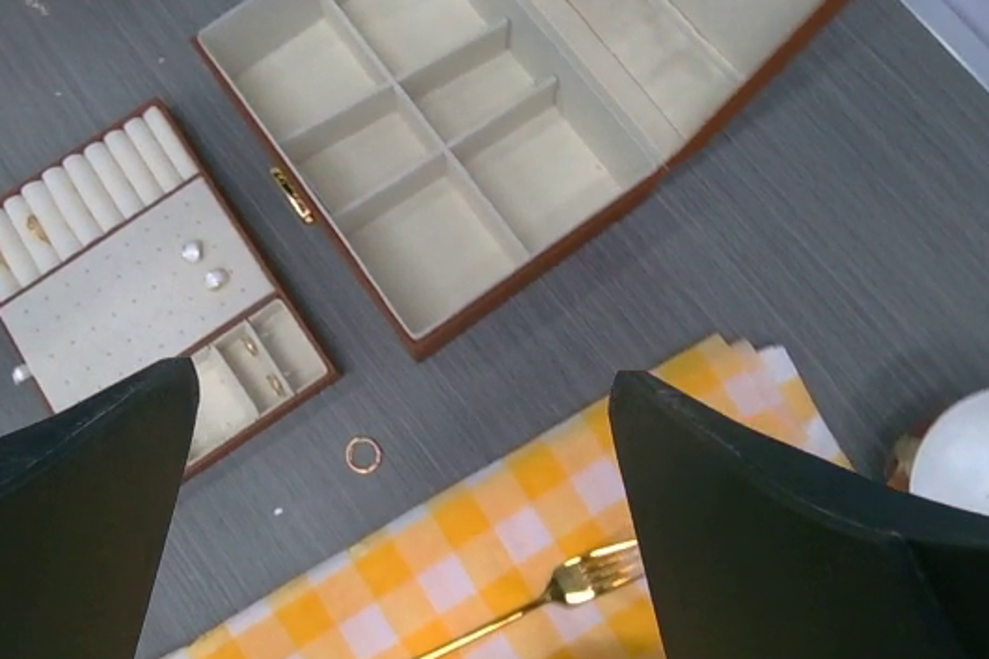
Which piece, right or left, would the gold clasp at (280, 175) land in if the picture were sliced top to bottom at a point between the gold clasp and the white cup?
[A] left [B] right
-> A
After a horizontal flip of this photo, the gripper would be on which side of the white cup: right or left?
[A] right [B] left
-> A
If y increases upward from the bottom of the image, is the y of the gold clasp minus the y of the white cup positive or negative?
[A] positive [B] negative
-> A
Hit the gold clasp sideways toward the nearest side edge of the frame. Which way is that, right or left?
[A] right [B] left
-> B
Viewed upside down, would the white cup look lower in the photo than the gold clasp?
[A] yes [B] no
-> B
